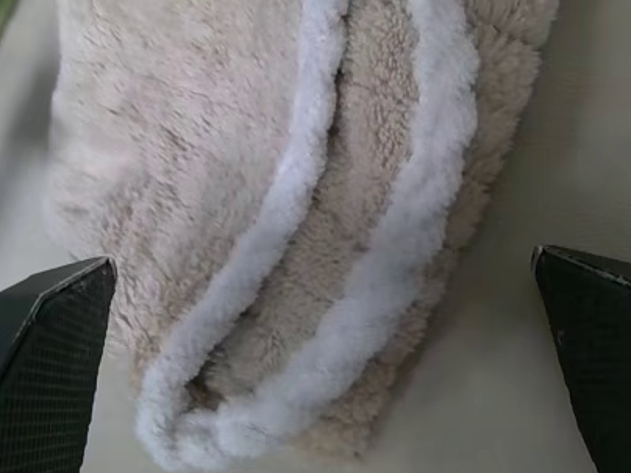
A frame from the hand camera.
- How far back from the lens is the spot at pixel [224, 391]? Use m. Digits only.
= 0.106
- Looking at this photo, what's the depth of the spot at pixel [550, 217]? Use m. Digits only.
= 0.101
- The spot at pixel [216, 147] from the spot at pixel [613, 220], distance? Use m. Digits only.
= 0.068
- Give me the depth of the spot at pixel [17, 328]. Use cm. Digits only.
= 6.6
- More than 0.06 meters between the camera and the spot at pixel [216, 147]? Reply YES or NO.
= YES
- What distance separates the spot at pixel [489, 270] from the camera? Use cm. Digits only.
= 10.4
